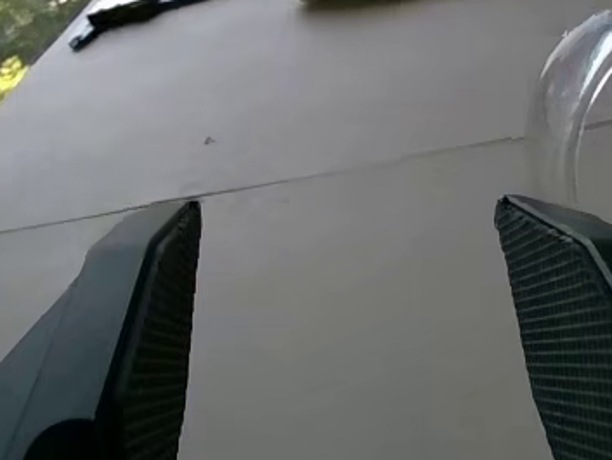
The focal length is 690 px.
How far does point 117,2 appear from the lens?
605 millimetres

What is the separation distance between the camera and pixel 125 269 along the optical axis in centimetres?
7.4

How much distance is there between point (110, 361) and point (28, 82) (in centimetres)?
57.4

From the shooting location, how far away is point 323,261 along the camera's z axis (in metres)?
0.244

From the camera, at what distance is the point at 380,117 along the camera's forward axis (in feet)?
1.036

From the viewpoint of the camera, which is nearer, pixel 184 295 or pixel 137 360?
pixel 137 360

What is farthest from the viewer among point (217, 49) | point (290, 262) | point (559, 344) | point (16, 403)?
point (217, 49)

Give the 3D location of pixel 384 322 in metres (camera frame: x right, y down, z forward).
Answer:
(0.023, 0.027, 0.207)

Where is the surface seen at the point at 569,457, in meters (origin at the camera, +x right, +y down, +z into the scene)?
(0.031, 0.026, 0.082)

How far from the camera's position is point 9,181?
408 millimetres

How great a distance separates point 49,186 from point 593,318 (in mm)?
356

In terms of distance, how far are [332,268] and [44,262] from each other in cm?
15.2

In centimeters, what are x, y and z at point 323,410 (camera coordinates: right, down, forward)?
(0.5, 4.8, 18.8)

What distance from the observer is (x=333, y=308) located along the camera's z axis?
22.1 cm

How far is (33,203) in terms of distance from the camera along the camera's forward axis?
372mm

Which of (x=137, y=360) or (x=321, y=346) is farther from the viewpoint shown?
(x=321, y=346)

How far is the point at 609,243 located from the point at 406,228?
0.545ft

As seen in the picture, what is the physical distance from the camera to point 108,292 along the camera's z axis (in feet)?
0.234

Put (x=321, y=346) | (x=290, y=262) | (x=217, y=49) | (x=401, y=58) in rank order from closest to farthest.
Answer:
(x=321, y=346) → (x=290, y=262) → (x=401, y=58) → (x=217, y=49)

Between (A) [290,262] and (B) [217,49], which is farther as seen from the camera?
(B) [217,49]

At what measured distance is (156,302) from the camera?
2.90 inches

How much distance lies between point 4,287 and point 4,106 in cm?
28.1

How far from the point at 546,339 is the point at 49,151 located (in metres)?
0.392
